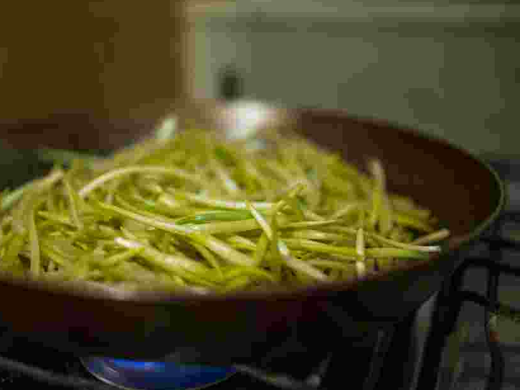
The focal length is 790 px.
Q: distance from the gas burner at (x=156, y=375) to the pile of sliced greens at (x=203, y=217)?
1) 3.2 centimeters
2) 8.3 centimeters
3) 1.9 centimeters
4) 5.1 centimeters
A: 2
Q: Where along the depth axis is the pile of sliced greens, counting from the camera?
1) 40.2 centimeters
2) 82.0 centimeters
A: 1
